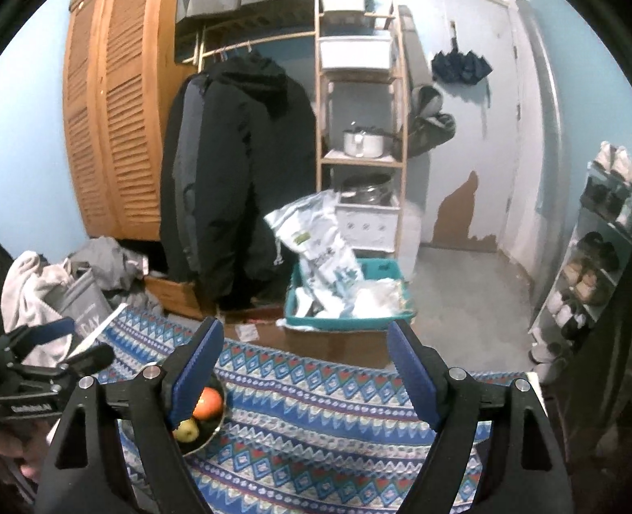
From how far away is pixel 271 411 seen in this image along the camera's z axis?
1.260ft

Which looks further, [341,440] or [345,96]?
[345,96]

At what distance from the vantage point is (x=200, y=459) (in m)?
0.301

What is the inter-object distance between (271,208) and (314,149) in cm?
32.5

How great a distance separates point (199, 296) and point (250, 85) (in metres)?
0.850

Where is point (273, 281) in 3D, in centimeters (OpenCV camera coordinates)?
(-14.0, 8.1, 82.9)

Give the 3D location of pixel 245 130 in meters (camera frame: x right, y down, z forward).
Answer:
(-0.199, -0.363, 0.640)

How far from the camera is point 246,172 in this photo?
661 mm

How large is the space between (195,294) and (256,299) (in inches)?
10.69

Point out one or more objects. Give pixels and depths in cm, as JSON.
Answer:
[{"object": "pear", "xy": [187, 430], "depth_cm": 31.2}, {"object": "bowl", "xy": [212, 432], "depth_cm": 31.9}]

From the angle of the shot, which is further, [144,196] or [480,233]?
[480,233]

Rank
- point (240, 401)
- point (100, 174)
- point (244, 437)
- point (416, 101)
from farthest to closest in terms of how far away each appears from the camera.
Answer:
point (100, 174)
point (416, 101)
point (240, 401)
point (244, 437)

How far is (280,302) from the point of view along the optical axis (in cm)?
101.4

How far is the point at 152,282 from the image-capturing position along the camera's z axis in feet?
3.331

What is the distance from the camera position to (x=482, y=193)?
1.430 m

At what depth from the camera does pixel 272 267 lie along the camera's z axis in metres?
0.785

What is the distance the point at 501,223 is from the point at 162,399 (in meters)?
2.055

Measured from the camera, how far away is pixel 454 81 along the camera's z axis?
104.9 centimetres
